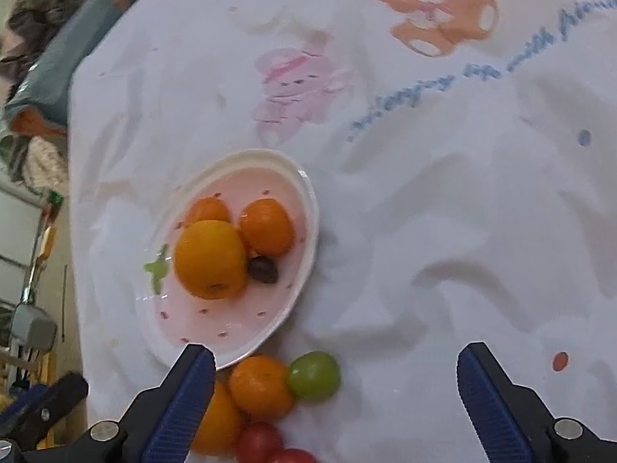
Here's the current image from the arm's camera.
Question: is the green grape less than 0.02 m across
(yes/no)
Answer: no

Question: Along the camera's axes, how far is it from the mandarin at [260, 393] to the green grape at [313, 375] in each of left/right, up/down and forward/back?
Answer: right 0.034 m, up 0.014 m and back 0.002 m

